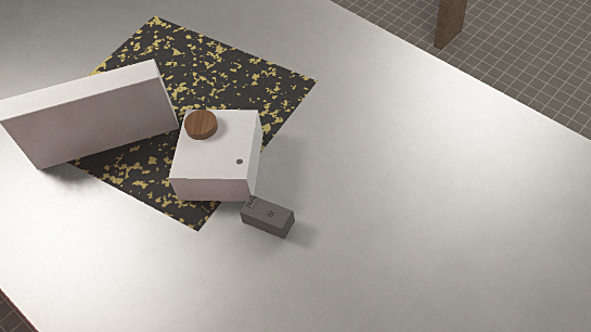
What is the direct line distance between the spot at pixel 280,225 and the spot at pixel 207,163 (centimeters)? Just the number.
12

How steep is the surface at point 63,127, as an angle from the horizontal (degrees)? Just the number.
90

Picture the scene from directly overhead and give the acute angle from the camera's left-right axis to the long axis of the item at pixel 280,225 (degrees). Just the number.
27

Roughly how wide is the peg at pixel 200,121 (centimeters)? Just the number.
4

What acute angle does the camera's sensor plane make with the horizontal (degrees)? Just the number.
36

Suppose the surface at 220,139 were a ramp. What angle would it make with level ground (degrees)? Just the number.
0

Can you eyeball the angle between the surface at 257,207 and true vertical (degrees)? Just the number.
90

